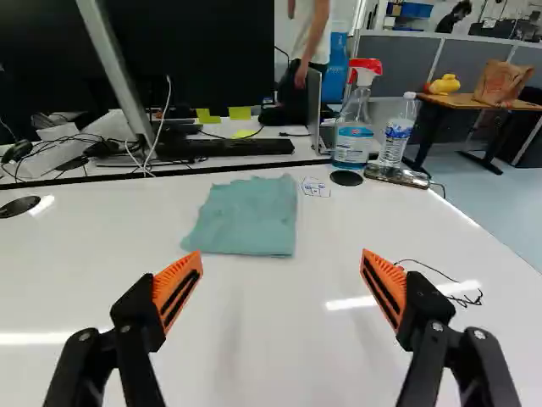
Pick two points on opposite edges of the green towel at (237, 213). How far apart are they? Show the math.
True span: about 21.0 cm
Opposite edges: (198, 211), (296, 216)
Span in the image = sqrt((296 - 198)^2 + (216 - 211)^2) = 98 px
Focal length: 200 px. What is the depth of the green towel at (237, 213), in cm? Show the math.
Depth = focal length * true span / span in the image = 200 * 21.0 / 98 = 42.9 cm
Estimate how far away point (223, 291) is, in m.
0.294
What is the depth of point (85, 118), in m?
0.632
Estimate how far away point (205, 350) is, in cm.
23.3
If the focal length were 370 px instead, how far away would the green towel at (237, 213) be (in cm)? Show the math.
Depth = focal length * true span / span in the image = 370 * 21.0 / 98 = 79.3 cm
